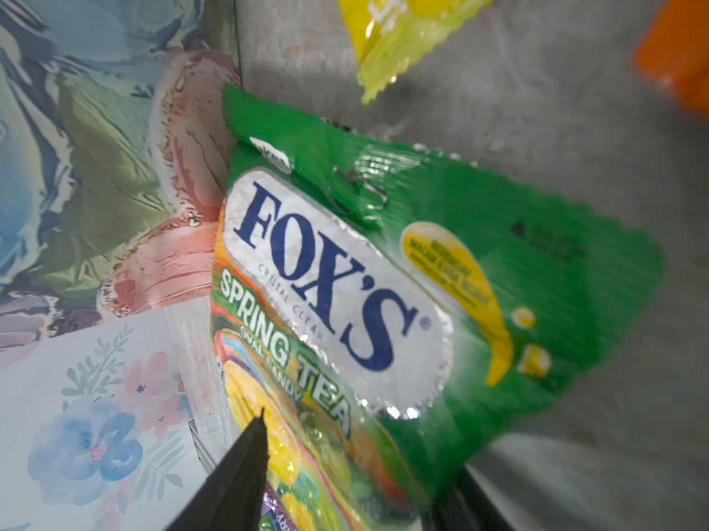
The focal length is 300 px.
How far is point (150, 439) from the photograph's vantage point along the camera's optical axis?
52.2cm

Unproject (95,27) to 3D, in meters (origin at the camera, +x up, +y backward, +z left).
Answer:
(0.065, -0.083, 0.075)

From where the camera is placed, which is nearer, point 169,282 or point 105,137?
point 105,137

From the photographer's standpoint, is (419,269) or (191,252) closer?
(419,269)

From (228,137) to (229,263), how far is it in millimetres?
52

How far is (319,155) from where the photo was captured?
0.077 meters

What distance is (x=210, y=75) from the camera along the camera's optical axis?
0.373ft

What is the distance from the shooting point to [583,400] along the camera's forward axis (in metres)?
0.066

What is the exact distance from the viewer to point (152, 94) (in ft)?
0.316

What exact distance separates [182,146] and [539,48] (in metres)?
0.110

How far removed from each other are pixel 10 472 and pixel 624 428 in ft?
2.270

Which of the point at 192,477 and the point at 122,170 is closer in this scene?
the point at 122,170

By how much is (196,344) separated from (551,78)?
0.376 meters

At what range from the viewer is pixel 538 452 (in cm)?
7.5

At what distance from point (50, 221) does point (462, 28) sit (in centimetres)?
12.3

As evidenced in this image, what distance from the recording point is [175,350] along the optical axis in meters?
0.465

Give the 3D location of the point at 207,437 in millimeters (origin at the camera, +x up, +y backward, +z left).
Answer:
(-246, -442, 224)

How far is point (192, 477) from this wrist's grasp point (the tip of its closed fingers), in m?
0.658

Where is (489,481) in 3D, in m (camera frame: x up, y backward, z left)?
(-0.058, -0.088, -0.039)

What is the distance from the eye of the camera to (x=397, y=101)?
80mm

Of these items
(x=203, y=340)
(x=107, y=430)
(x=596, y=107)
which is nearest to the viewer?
(x=596, y=107)

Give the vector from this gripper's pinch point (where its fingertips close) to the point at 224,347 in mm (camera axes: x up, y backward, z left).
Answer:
(20, -21, 46)

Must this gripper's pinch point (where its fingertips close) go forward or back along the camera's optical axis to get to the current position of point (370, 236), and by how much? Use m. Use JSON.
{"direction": "back", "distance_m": 0.024}

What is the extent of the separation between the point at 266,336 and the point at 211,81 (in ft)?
0.315

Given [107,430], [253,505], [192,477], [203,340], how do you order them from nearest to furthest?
1. [253,505]
2. [203,340]
3. [107,430]
4. [192,477]

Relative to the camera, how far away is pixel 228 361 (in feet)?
0.383

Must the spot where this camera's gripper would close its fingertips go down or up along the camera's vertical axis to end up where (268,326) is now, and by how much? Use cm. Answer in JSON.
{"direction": "up", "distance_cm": 3.3}
